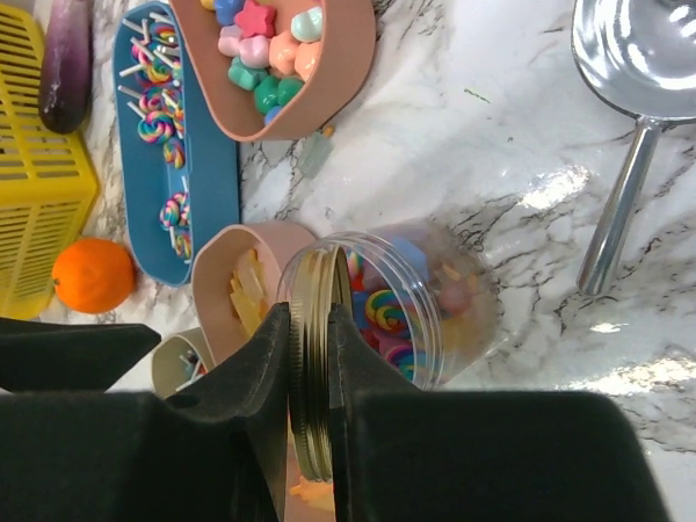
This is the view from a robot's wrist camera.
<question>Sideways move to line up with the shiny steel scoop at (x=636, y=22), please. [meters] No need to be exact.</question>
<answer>0.10 m right.</answer>
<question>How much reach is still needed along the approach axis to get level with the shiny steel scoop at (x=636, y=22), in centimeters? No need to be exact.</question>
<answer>6 cm.</answer>
